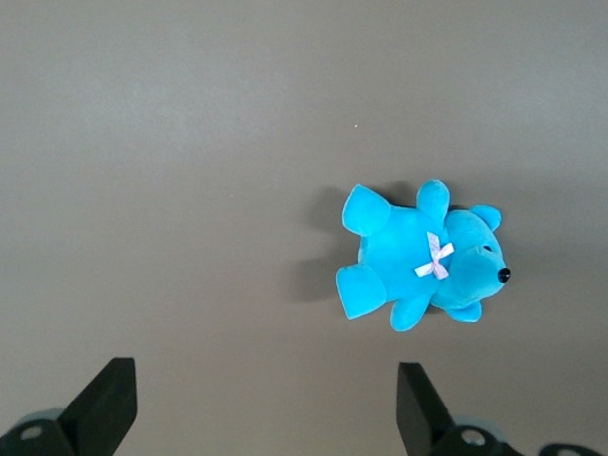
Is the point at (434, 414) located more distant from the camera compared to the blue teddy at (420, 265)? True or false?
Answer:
False
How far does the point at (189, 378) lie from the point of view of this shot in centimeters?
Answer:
About 59 cm
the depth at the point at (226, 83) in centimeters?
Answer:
About 52 cm
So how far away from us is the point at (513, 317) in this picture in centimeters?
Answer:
About 56 cm
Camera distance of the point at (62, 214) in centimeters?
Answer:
About 55 cm
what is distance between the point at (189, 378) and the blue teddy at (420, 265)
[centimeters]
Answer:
About 34 cm
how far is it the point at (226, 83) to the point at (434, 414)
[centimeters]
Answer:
About 47 cm
